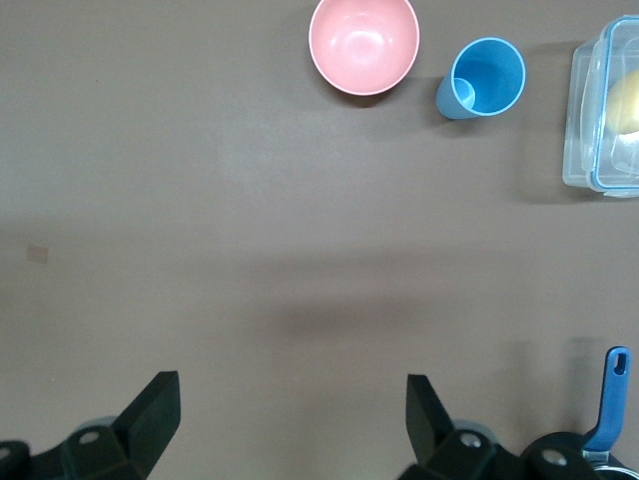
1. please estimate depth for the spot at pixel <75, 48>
51.7 cm
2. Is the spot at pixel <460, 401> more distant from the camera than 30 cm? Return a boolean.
true
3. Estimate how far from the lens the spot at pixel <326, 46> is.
49.8 cm
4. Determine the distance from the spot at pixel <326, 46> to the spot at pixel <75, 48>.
34.0 cm
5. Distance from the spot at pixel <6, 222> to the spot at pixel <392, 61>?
58.3 cm
